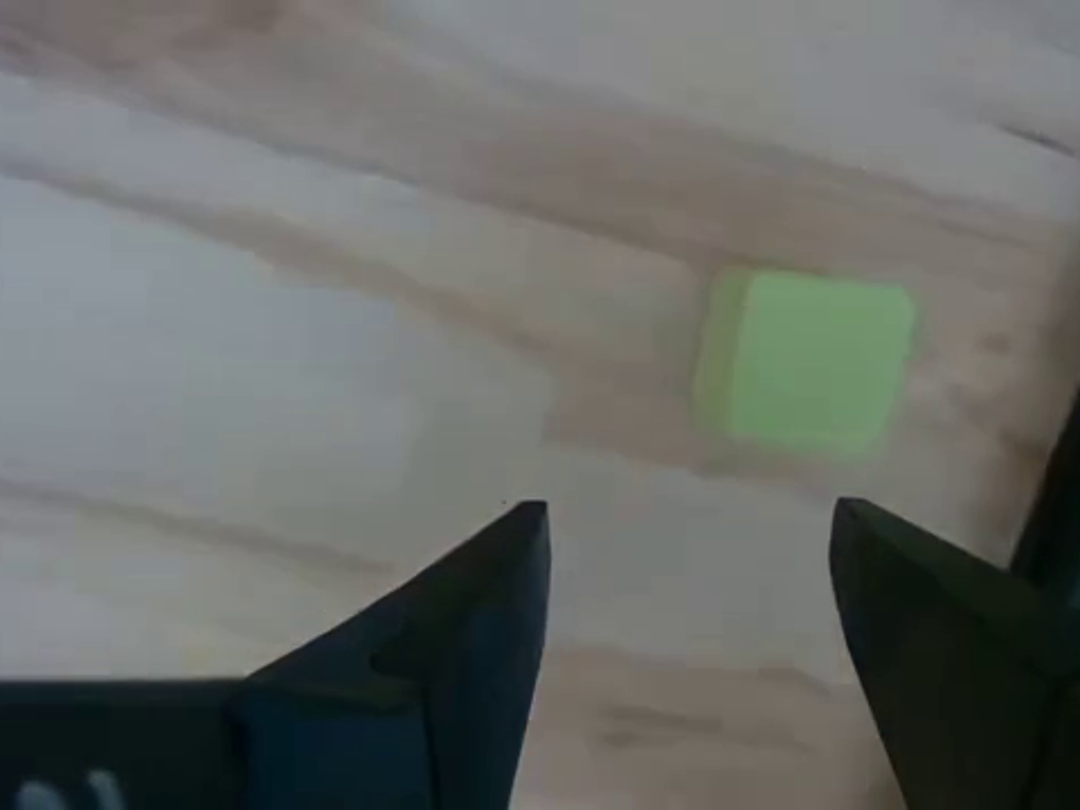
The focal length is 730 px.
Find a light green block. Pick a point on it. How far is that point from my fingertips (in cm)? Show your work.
Where the fingertips would meet: at (691, 535), depth ≈ 10.9 cm
Light green block: at (806, 334), depth ≈ 12.4 cm
Ahead = object depth − fingertip depth = 12.4 − 10.9 = 1.5 cm
Right of the fingertips ≈ 2.1 cm
Down from the fingertips ≈ -3.2 cm
Straight-line distance = √(ahead² + right² + down²) = √(1.5² + 2.1² + (-3.2)²) = 4.1 cm
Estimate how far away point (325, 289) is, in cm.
14.2
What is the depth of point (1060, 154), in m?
0.15
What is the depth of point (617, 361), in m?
0.15
